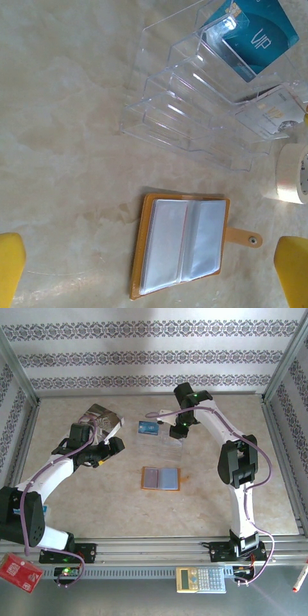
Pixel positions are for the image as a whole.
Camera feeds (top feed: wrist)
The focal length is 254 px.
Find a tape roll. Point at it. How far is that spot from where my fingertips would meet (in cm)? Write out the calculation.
Where the fingertips would meet: pixel (149, 248), depth ≈ 9.4 cm
Tape roll: pixel (296, 173), depth ≈ 44.9 cm
Ahead = object depth − fingertip depth = 44.9 − 9.4 = 35.5 cm
Right of the fingertips ≈ 26.7 cm
Down from the fingertips ≈ -0.3 cm
Straight-line distance = √(ahead² + right² + down²) = √(35.5² + 26.7² + (-0.3)²) = 44.4 cm
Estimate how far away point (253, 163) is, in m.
0.410
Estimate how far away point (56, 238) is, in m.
0.196
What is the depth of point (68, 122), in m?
0.198
